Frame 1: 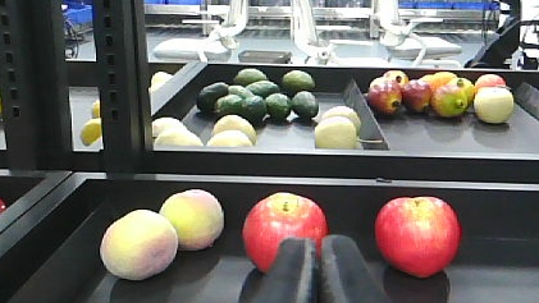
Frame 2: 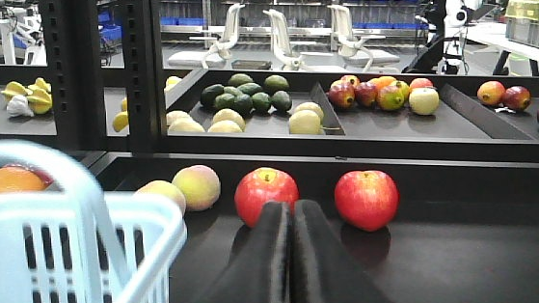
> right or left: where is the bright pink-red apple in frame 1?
right
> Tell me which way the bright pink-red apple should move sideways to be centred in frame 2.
left
